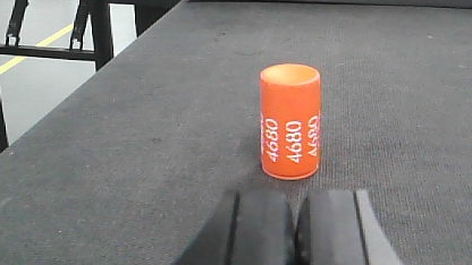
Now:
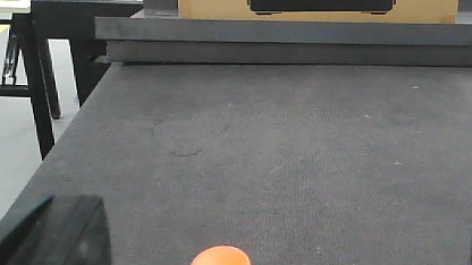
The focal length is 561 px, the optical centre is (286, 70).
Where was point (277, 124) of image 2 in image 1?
[338, 39]
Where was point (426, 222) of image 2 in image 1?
out of view
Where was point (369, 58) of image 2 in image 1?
out of view
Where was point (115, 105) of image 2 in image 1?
[180, 24]
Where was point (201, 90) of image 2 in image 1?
[263, 16]
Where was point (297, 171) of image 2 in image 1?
[359, 68]
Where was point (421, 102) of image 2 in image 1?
out of view
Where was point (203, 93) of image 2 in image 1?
[265, 18]
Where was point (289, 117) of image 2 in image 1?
[351, 35]
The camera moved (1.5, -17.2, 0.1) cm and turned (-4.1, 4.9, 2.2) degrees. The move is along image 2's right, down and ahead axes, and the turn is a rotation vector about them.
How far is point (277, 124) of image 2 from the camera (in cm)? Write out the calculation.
Match in image 1: (338, 39)
Lens distortion: small
Corrected for the turn = (338, 39) rotated by (4.1, -4.9, -2.2) degrees = (288, -2)
Disparity in y = -2 - 124 = -126 px
Pixels from centre = -2 - 70 = -72 px
Depth = (focal length * move down - pixels from centre * move ahead) / disparity = (561 * (-17.2) - (-72) * 0.1) / (-126) = (-9649.2 - (-7.2)) / (-126) = -9642 / (-126) = 76.5 cm
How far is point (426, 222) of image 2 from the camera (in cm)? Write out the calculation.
Match in image 1: out of view, so can't triangulate
Depth: about 58.2 cm
